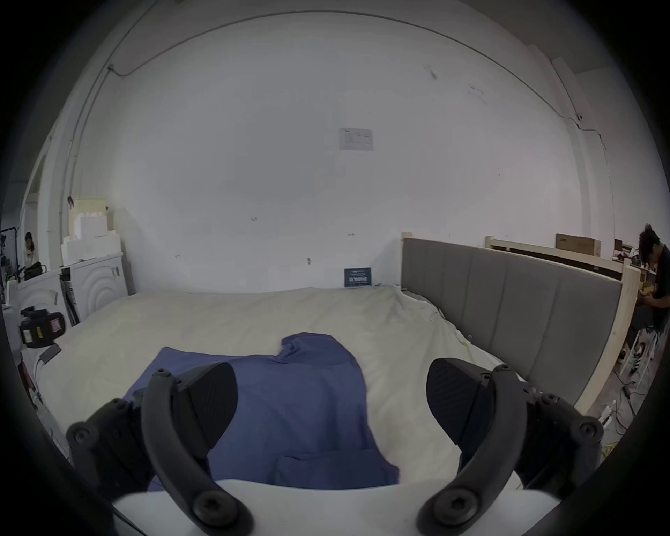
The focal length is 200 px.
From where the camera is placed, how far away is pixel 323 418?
1.097 feet

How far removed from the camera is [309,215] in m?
1.186

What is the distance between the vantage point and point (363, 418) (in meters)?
0.328

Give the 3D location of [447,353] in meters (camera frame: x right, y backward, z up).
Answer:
(0.327, -0.487, -0.248)

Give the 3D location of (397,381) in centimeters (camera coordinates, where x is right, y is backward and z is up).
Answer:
(15.2, -42.2, -27.8)

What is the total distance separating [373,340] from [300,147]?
1.161 meters

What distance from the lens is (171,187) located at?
1035mm

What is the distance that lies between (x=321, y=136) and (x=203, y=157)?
82.0 centimetres

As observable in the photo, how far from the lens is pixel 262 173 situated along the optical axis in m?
1.104

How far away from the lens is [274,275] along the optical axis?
4.049 feet

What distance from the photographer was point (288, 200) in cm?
115.7

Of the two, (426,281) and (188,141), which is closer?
(426,281)

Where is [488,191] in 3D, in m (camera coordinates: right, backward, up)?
(1.278, -1.254, 0.642)

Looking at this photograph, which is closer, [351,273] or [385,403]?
[385,403]

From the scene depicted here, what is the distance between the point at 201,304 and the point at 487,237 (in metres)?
2.092

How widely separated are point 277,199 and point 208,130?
78.2 centimetres

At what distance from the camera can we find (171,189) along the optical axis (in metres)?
1.038

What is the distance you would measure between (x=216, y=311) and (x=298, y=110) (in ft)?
4.313

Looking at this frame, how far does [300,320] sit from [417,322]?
459 mm

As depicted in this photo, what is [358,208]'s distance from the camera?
1.205 m

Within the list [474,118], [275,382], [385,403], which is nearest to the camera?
[385,403]

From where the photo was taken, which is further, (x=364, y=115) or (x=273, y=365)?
(x=364, y=115)

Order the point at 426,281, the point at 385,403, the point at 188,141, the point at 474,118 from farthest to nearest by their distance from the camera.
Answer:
the point at 474,118
the point at 188,141
the point at 426,281
the point at 385,403
